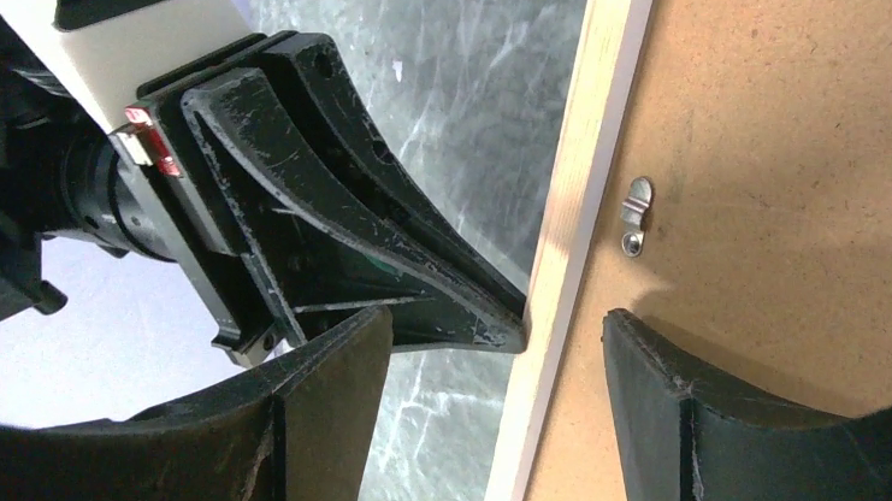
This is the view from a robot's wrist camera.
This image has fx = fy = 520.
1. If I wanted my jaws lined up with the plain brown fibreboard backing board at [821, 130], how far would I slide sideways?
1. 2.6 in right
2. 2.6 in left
1.
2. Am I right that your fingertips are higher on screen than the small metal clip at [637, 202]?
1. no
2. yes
1.
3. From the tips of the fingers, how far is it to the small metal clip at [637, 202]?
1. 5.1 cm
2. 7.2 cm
1.
